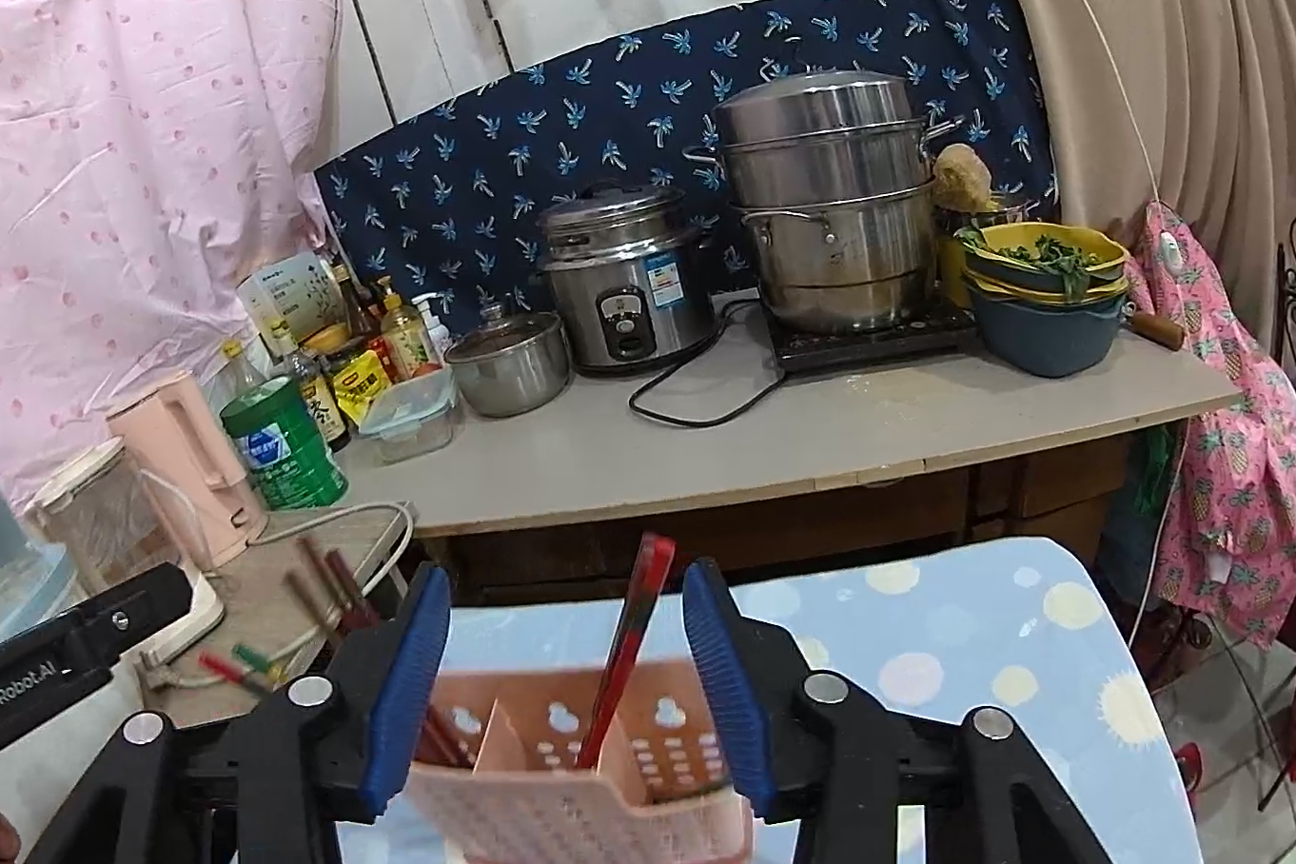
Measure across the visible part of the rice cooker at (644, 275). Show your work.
Real span: about 22.5 cm
Opposite edges: (550, 289), (700, 267)
Span in pixels = sqrt((700 - 550)^2 + (289 - 267)^2) = 152 px
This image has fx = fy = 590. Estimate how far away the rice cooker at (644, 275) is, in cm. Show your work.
Distance = focal length * real span / span in pixels = 590 * 22.5 / 152 = 87.3 cm
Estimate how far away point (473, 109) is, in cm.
97.4
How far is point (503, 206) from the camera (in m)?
1.07
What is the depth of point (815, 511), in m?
0.65
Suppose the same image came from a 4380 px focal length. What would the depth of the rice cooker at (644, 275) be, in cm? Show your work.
Distance = focal length * real span / span in pixels = 4380 * 22.5 / 152 = 648.4 cm
